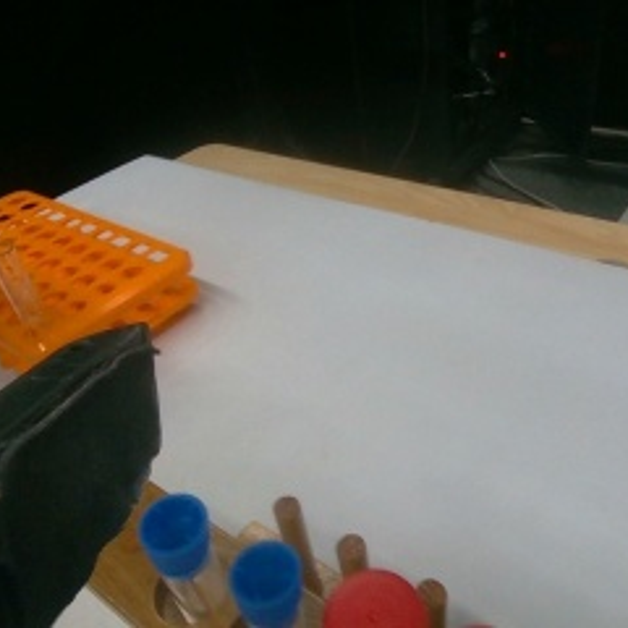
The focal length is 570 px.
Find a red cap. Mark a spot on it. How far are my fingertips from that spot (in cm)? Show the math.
Where the fingertips would meet: pixel (420, 346), depth ~ 11.2 cm
Red cap: pixel (375, 600), depth ~ 11.1 cm
Forward = object depth - fingertip depth = 11.1 - 11.2 = -0.1 cm
Right of the fingertips ~ -0.9 cm
Down from the fingertips ~ 5.0 cm
Total distance = sqrt(forward**2 + right**2 + down**2) = sqrt((-0.1)**2 + (-0.9)**2 + 5.0**2) = 5.1 cm
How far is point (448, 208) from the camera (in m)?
0.551
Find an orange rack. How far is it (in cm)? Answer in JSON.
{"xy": [113, 281], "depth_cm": 37.8}
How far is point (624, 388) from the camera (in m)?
0.322
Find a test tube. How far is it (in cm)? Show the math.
Location: (174, 529)
Edge pixels: (160, 571), (215, 555)
Size in pixels = sqrt((215 - 160)**2 + (571 - 555)**2) = 57 px
True size ~ 1.4 cm
Depth = focal length * true size / size in pixels = 570 * 1.4 / 57 = 14.0 cm
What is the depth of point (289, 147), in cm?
176.7
